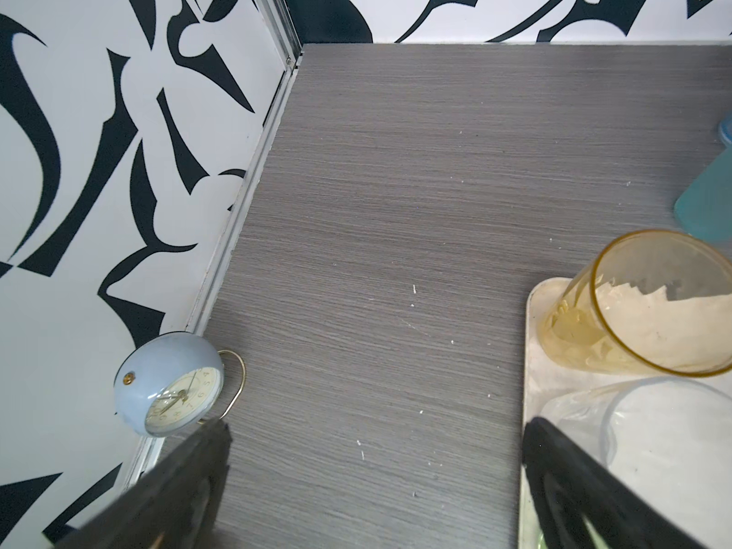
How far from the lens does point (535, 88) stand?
40.7 cm

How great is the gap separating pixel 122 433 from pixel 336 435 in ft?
0.859

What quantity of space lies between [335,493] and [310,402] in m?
0.081

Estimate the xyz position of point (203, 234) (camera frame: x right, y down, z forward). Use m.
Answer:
(-0.230, -0.054, 0.439)

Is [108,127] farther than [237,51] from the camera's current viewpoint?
No

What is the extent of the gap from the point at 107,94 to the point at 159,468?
1.184 ft

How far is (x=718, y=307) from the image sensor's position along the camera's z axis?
18.3 centimetres

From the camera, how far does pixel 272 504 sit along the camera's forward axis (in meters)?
0.306

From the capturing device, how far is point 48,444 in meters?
0.297

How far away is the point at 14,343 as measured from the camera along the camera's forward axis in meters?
0.261

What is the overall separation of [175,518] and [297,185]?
1.282ft

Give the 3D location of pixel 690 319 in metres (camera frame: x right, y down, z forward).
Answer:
(0.212, 0.028, 0.198)

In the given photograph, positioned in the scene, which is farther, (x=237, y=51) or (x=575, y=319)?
(x=237, y=51)

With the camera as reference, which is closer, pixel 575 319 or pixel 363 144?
pixel 575 319

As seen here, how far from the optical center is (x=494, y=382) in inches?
12.02

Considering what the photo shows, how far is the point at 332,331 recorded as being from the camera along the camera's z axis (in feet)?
1.147

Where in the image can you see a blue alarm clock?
(170, 390)

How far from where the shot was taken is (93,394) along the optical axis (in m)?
0.329
